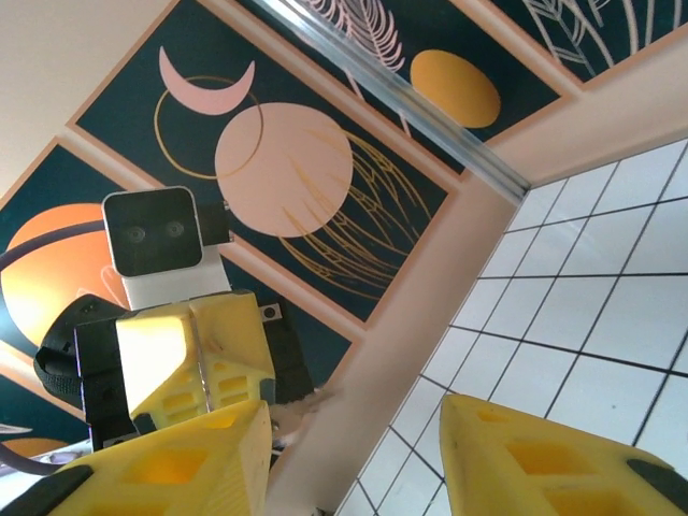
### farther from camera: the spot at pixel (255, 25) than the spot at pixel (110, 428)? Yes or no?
yes

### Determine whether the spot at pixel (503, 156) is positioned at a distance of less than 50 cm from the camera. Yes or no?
no

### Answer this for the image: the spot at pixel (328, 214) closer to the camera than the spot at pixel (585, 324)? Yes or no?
no

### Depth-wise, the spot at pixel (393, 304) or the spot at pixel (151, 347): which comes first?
the spot at pixel (151, 347)

